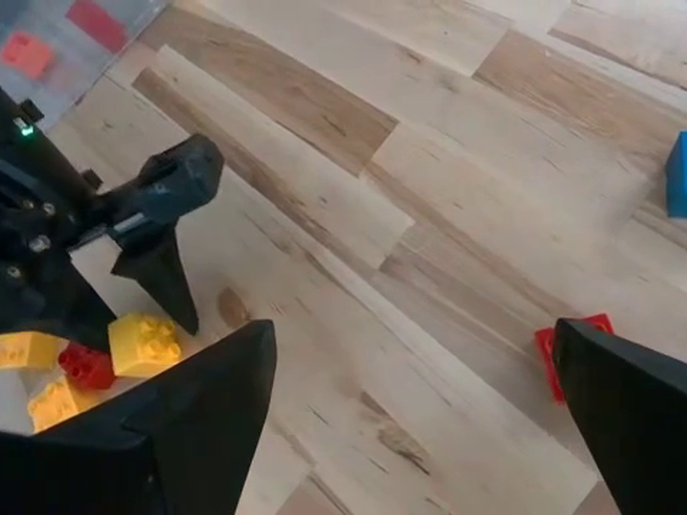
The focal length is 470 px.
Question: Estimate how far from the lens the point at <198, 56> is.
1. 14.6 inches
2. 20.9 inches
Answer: 1.

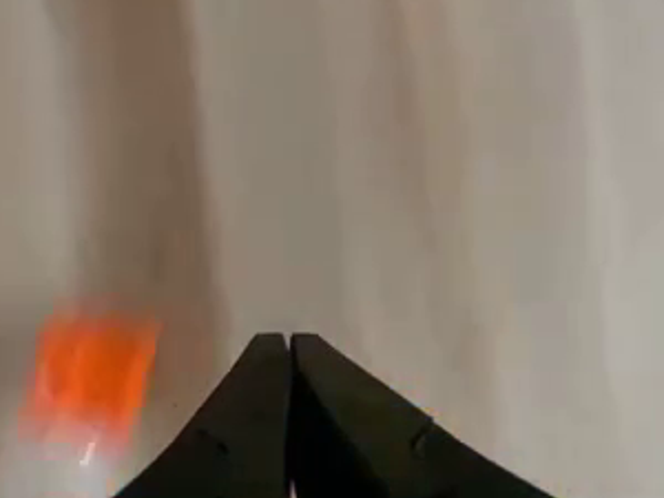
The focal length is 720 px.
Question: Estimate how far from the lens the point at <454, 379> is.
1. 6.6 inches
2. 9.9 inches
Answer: 2.

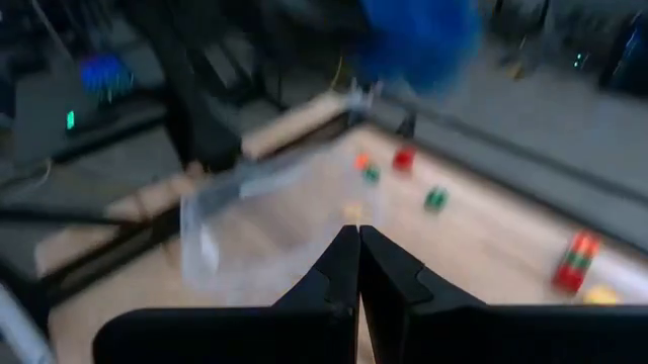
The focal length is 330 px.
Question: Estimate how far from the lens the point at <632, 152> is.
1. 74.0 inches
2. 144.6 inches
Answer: 1.

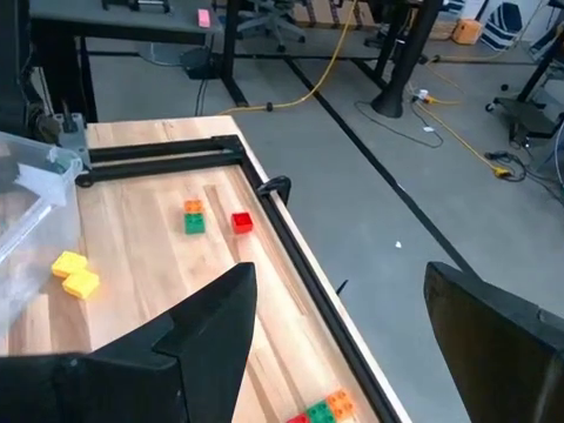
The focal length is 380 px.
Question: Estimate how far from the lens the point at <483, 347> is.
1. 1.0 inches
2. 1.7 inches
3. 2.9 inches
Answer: 3.

